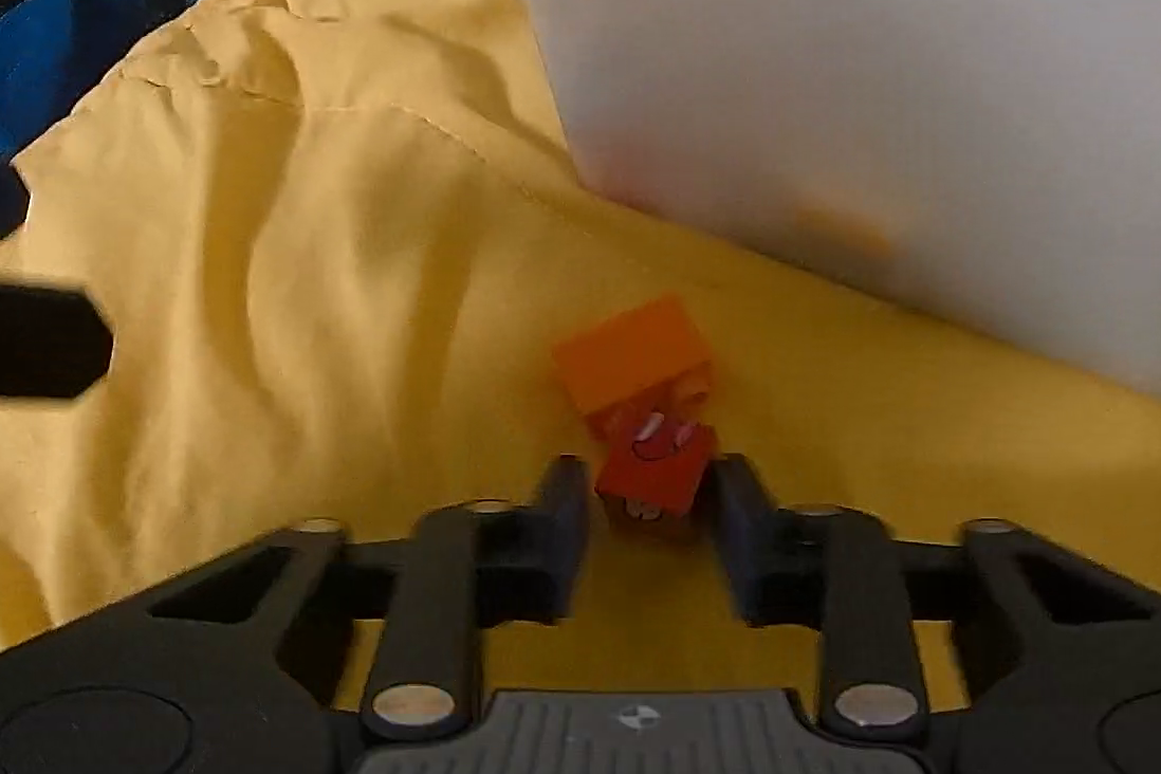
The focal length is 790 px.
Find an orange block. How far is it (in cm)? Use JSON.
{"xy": [639, 361], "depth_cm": 16.1}
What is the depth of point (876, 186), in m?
0.149
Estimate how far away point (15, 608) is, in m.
0.132
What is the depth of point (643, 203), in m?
0.194
